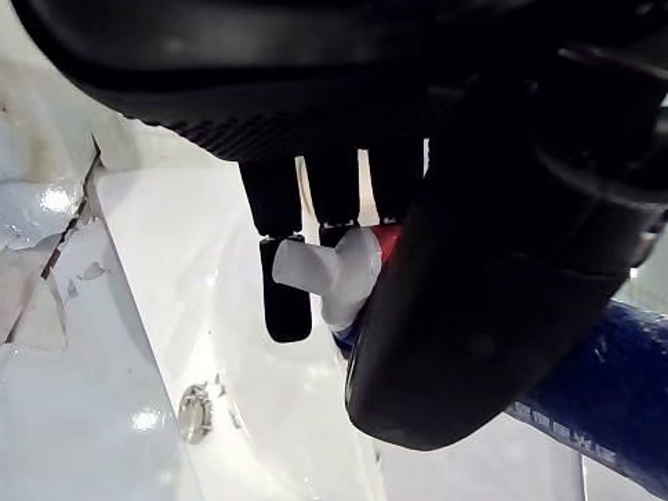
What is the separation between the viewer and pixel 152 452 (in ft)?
0.574

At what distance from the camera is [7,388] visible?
125 millimetres

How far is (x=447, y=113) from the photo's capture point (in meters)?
0.063

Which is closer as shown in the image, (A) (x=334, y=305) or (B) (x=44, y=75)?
(A) (x=334, y=305)

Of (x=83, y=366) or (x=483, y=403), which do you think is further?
(x=83, y=366)

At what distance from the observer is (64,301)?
0.494ft

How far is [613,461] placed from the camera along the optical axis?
0.072 m

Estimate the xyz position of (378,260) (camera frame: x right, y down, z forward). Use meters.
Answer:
(0.012, 0.003, 0.110)

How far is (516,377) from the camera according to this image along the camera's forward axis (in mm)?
58

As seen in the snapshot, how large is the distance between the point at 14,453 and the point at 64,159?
0.099 metres

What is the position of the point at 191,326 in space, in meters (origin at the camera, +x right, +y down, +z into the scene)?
(-0.146, 0.079, 0.441)

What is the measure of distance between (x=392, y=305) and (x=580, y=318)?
25mm

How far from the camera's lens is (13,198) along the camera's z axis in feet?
0.459

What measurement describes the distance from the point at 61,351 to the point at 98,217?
0.179 feet

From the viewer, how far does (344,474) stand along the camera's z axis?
52.1 centimetres

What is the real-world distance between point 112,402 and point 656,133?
18.1 cm

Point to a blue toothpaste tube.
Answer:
(652, 399)

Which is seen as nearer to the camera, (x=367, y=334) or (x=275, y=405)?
(x=367, y=334)
